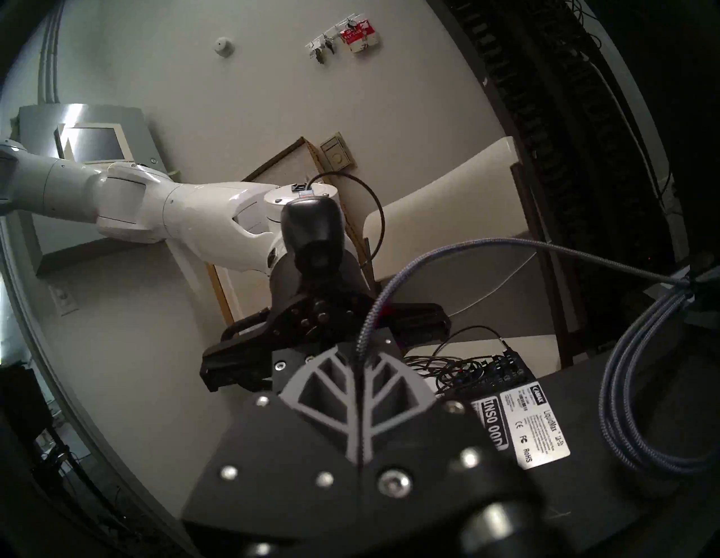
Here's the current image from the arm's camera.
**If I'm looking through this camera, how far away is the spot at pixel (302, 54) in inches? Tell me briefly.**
36.1 in, roughly.

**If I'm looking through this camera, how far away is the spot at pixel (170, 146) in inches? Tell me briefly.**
45.9 in, roughly.

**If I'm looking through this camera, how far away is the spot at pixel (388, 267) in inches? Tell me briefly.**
32.1 in, roughly.

